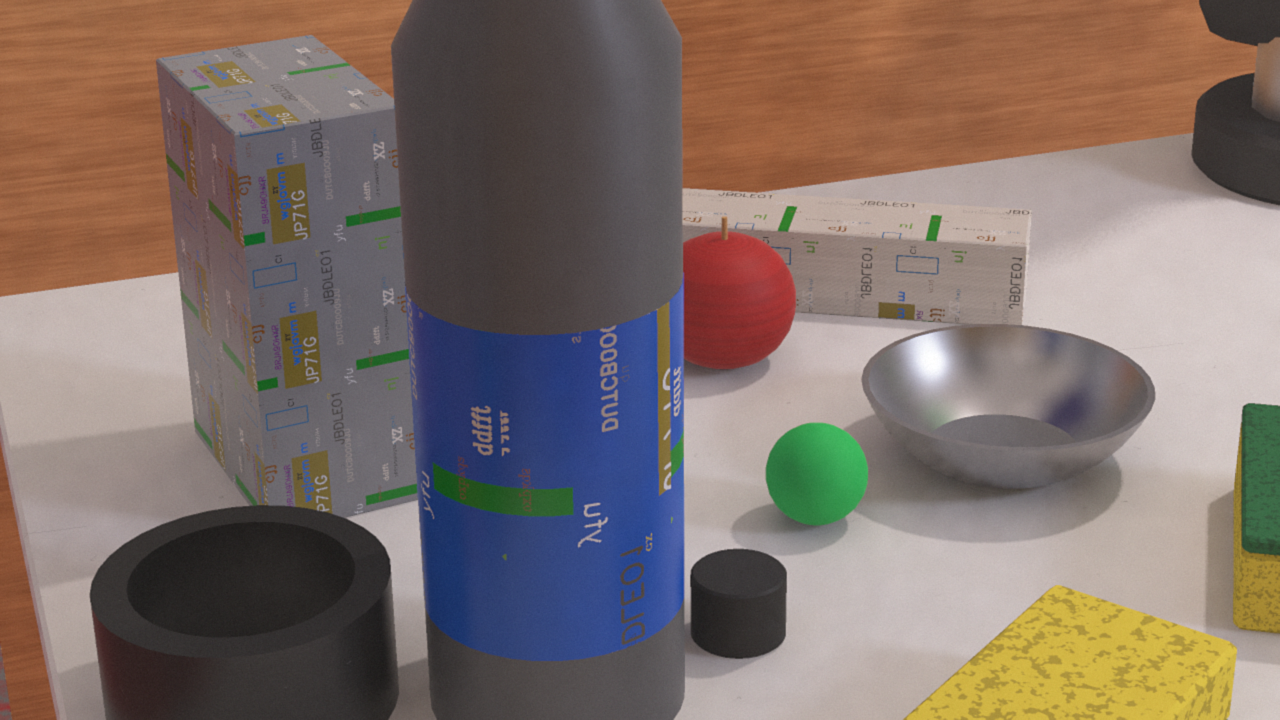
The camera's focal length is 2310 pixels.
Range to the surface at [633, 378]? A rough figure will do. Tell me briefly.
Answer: Measured from the camera, the surface at [633, 378] is 71 centimeters away.
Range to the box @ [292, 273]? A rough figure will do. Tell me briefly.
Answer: Measured from the camera, the box @ [292, 273] is 86 centimeters away.
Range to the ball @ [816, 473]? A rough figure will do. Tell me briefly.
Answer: Measured from the camera, the ball @ [816, 473] is 88 centimeters away.
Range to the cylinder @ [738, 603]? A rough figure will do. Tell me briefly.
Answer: Measured from the camera, the cylinder @ [738, 603] is 80 centimeters away.
